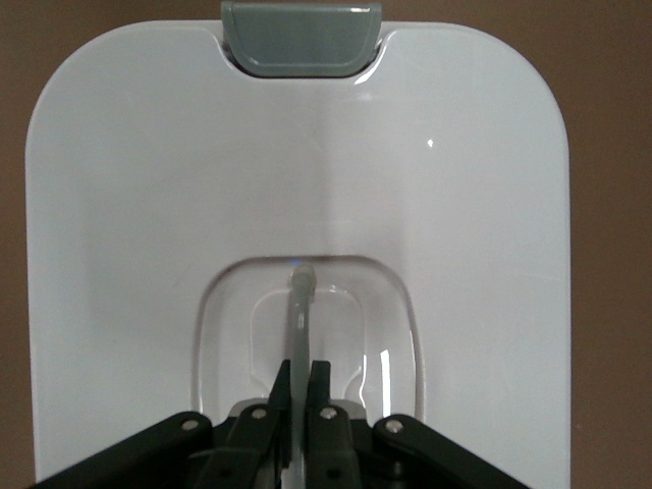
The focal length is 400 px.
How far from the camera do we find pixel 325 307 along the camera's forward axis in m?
0.17

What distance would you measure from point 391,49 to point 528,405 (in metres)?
0.17

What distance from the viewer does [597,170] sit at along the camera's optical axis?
0.33 metres

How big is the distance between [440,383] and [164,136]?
0.16 metres

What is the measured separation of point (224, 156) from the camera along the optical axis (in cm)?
16.8

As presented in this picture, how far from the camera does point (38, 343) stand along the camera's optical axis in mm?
171

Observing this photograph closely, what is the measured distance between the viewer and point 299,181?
166 mm

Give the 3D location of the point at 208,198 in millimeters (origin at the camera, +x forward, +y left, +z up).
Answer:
(169, 52, 22)

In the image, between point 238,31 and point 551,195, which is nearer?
point 238,31

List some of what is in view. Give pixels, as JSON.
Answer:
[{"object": "clear handle", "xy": [297, 310]}]

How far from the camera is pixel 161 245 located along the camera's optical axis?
0.17m

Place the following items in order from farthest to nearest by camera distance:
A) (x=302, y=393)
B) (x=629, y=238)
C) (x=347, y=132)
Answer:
(x=629, y=238), (x=347, y=132), (x=302, y=393)

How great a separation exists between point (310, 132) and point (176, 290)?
89 millimetres

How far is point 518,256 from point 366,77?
4.00 inches

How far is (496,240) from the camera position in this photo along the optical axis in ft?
0.57

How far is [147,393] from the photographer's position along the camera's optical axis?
0.562ft

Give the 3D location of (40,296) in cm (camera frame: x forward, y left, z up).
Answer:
(17.1, 12.6, -2.1)

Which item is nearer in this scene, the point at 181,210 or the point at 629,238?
the point at 181,210
